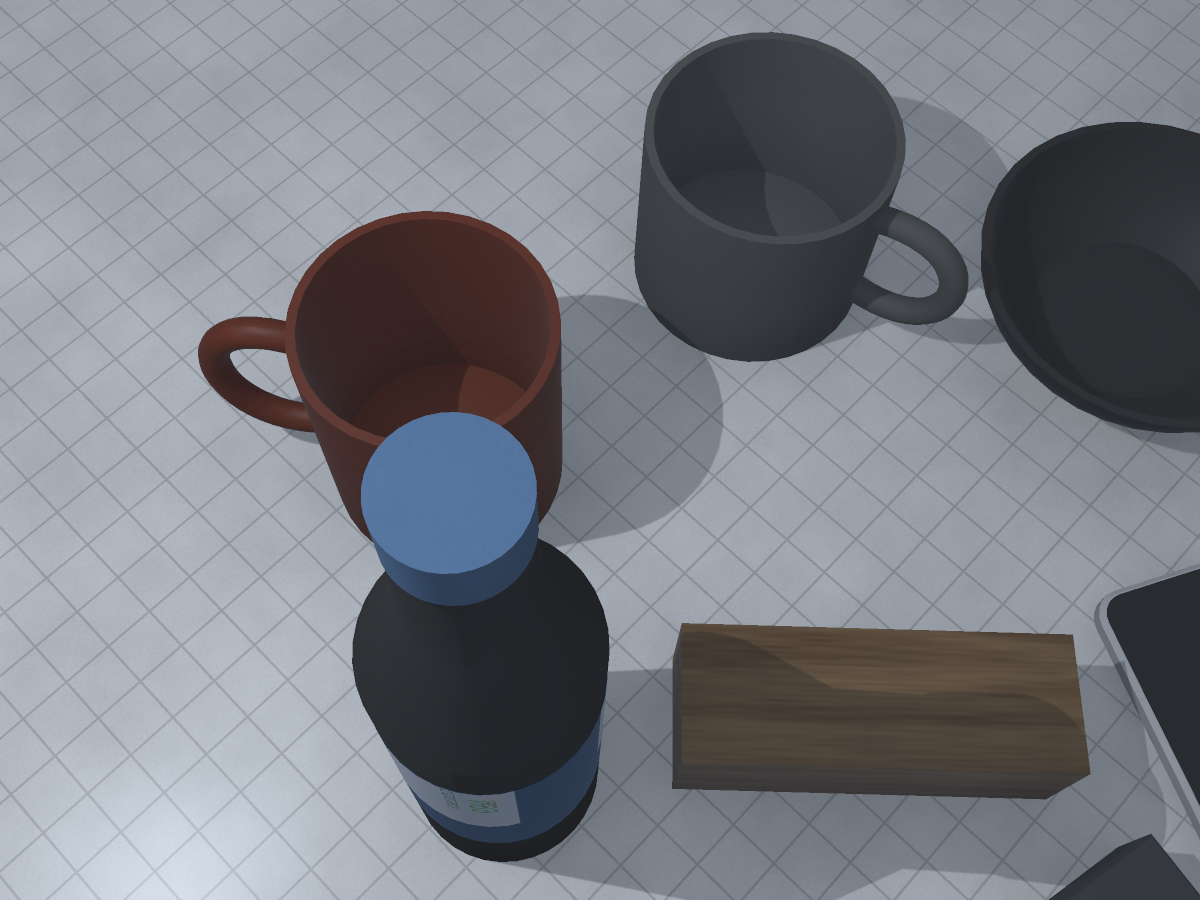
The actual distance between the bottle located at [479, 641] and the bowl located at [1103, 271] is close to 355 millimeters.
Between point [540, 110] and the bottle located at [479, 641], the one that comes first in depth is the bottle located at [479, 641].
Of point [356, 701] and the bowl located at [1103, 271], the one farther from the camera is the bowl located at [1103, 271].
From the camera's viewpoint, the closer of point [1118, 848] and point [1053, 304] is point [1118, 848].
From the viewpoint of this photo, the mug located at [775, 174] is 535 millimeters away.
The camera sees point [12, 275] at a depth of 514 millimeters.
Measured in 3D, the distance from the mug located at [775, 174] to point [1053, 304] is 118 millimeters.
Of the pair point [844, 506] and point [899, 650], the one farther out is point [844, 506].
